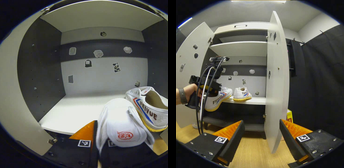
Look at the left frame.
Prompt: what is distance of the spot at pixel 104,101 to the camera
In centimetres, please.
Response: 30.8 cm

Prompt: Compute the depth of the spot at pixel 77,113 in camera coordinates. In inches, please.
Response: 9.6 in

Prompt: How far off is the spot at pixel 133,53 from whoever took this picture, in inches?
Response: 12.4 in

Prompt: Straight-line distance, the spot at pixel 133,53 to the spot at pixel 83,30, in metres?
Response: 0.326 m

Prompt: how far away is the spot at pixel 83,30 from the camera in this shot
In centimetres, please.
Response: 32.5 cm

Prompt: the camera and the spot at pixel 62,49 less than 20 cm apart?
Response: no

